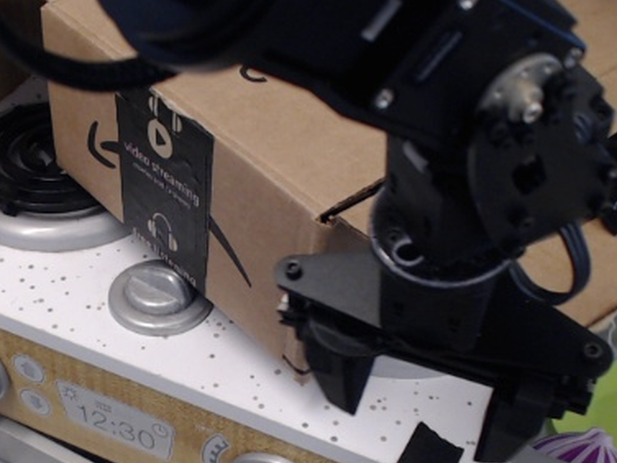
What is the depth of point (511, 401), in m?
0.301
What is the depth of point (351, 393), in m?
0.351
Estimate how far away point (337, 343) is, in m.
0.318
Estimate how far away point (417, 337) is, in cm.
29.5
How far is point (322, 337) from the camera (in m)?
0.316
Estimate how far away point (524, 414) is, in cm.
30.1
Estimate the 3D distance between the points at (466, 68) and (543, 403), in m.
0.141
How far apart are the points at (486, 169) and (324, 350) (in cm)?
12.0
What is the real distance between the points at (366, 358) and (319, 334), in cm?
4.7
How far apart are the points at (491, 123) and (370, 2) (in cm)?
4.2
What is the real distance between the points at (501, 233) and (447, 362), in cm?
8.7
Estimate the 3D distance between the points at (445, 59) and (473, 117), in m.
0.020
